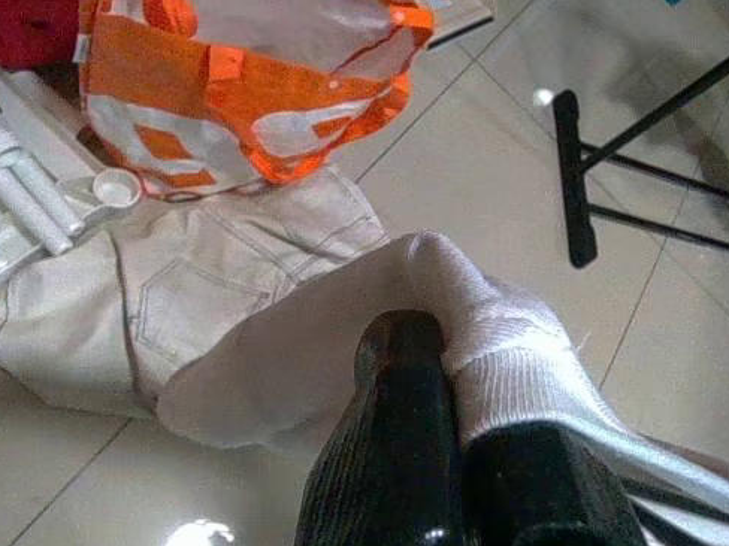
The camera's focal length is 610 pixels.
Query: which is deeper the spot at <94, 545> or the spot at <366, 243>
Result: the spot at <366, 243>
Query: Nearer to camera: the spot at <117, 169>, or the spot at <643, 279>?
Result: the spot at <117, 169>
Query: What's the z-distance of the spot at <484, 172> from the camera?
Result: 111.6 cm
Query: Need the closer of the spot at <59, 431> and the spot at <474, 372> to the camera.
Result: the spot at <474, 372>
